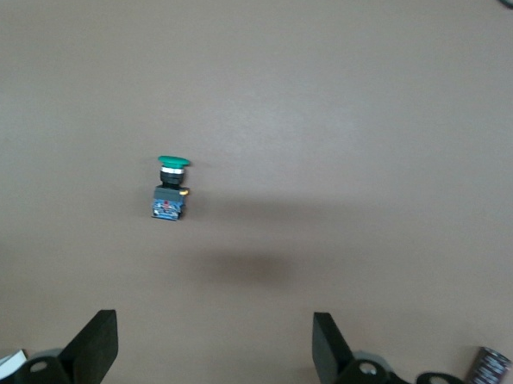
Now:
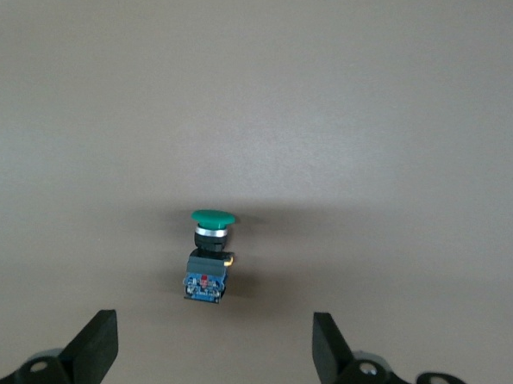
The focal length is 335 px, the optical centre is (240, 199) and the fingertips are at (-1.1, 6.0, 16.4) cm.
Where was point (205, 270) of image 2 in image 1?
[167, 197]
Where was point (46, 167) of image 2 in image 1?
[51, 122]
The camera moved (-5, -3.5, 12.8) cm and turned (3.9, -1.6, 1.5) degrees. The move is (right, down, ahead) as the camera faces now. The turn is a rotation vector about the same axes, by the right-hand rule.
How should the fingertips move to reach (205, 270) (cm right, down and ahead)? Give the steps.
Match in image 1: (167, 197)
Lens distortion: small
With the camera's turn undone = (167, 197) rotated by (-3.9, 1.6, -1.5) degrees = (177, 222)
Disparity in y = 222 - 270 = -48 px
Pixels from centre = 222 - 199 = 23 px
Depth = (focal length · move down - pixels from centre · move ahead) / disparity = (335 · (-3.5) - 23 · 12.8) / (-48) = (-1172.5 - 294.4) / (-48) = -1466.9 / (-48) = 30.6 cm
Right of the camera = (x - centre x) · depth / focal length = (205 - 240) · 30.6 / 335 = -3.2 cm
Down from the camera = (y - centre y) · depth / focal length = (270 - 199) · 30.6 / 335 = 6.5 cm
Offset = (right, down, depth) - fingertips = (-3.2, 6.5, 30.6) - (-1.1, 6.0, 16.4) = (-2.1, 0.5, 14.2) cm
If I closed now, would that point be between the fingertips? no
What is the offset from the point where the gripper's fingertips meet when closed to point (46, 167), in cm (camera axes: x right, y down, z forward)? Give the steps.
Match in image 1: (51, 122)
Lens distortion: small, but the parallax is too slight for a reliable depth
Depth by eye ≈ 33.2 cm
Right of the camera ≈ -19.4 cm
Down from the camera ≈ -3.2 cm
Offset = (right, down, depth) - fingertips = (-19.4, -3.2, 33.2) - (-1.1, 6.0, 16.4) = (-18.3, -9.2, 16.8) cm
If I closed now, would that point be between the fingertips? no
